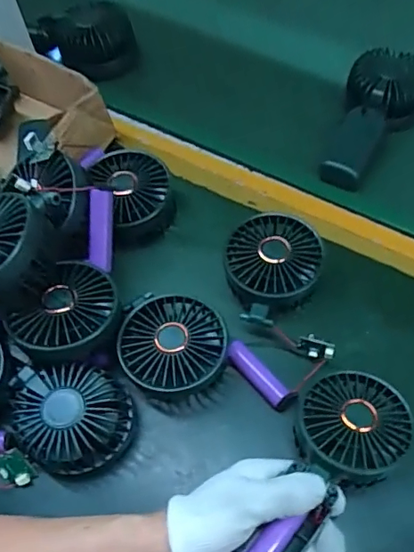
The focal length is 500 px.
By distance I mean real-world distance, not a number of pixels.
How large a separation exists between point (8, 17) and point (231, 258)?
14.69 inches

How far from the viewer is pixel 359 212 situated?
0.528 m

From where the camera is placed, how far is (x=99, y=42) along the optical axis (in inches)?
24.90

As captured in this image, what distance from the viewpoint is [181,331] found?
1.327 ft

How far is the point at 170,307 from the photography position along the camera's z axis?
435 millimetres

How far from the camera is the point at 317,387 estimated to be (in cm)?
37.0

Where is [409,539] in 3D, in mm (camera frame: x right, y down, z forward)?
(153, 199, 336)

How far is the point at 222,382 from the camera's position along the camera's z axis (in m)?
0.421

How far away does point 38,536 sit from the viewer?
1.060 feet

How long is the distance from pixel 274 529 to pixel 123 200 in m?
0.325

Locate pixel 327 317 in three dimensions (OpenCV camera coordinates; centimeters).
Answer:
(10.6, 3.9, 43.2)

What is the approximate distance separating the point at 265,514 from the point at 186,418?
0.130 m

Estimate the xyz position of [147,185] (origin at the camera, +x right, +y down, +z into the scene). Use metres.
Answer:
(-0.052, -0.076, 0.500)

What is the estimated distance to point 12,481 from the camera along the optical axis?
388 millimetres

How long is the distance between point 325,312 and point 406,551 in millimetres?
205

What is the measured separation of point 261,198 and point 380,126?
0.511 feet

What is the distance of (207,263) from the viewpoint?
48.9 cm
